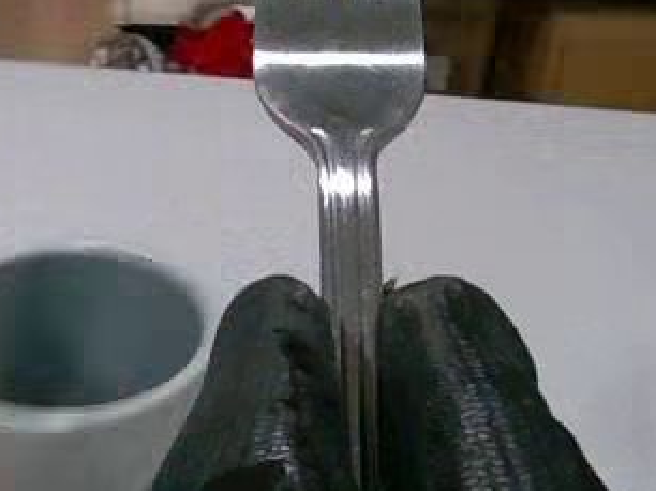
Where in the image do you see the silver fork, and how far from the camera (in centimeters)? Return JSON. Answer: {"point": [344, 5], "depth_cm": 12}
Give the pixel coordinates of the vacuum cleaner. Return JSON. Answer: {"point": null}
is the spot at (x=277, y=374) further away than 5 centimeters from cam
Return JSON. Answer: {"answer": true}
